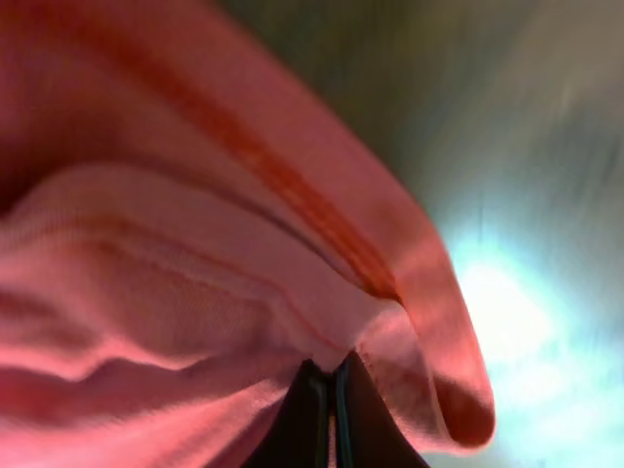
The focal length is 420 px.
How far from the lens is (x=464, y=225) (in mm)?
82

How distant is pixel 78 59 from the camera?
72mm

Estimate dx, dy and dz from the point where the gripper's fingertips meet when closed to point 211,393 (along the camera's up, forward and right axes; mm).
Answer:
(-3, 5, -27)

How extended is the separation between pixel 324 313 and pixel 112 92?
5.7 centimetres

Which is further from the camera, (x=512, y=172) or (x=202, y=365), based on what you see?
(x=202, y=365)

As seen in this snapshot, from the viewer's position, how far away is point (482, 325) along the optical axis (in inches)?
3.58

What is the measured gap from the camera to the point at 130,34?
70 mm

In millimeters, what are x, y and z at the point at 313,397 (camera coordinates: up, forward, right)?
(-28, 72, 0)

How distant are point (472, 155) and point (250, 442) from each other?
0.289ft

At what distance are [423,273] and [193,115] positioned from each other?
53mm

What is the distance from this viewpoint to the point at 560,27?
67 millimetres

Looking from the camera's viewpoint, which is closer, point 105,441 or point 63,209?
point 63,209

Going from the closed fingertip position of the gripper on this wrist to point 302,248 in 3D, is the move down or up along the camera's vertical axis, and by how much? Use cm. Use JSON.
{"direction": "up", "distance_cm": 3.2}

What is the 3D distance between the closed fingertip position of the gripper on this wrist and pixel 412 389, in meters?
0.020

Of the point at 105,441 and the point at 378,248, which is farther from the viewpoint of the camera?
the point at 105,441

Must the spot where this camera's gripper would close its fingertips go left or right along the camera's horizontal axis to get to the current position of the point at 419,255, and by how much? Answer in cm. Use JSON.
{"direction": "right", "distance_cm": 1.8}

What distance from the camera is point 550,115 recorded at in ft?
0.238

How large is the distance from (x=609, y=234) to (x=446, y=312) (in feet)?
0.117

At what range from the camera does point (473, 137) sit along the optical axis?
0.245 ft

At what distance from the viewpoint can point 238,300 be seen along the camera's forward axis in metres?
0.090

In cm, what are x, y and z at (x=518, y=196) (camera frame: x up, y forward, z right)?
(0.7, 7.9, 3.9)

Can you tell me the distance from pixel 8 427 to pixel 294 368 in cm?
7.4

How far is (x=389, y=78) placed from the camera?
0.071 metres

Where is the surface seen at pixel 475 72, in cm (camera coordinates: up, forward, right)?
(2.8, 7.0, 2.8)
